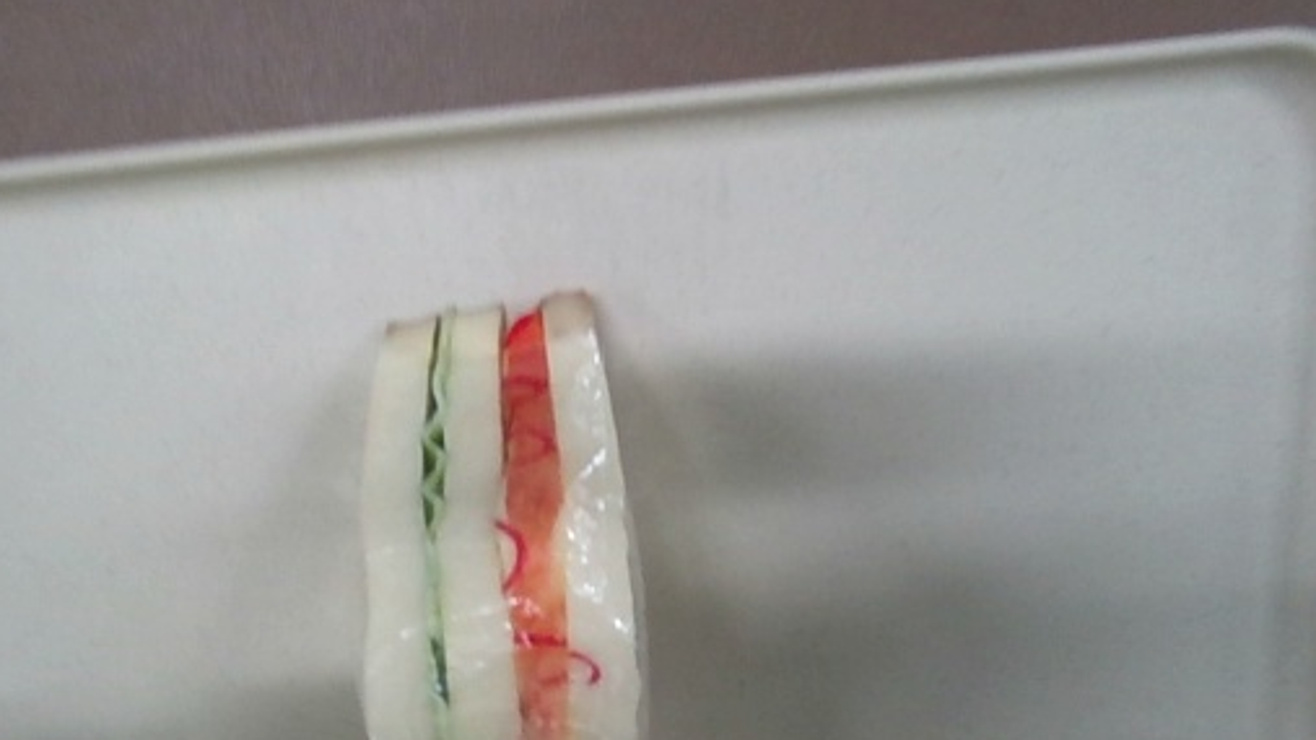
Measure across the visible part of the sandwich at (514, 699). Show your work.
True size ≈ 4.9 cm
Edges: (364, 707), (647, 692)
Size in the image = √((647 − 364)² + (707 − 692)²) = 283 px
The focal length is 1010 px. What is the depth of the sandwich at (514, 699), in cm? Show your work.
Depth = focal length × true size ÷ size in the image = 1010 × 4.9 ÷ 283 = 17.5 cm
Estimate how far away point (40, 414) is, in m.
0.224
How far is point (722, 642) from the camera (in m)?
0.244
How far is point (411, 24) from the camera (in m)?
0.208
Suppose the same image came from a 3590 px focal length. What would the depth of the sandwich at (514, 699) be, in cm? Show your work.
Depth = focal length × true size ÷ size in the image = 3590 × 4.9 ÷ 283 = 62.2 cm
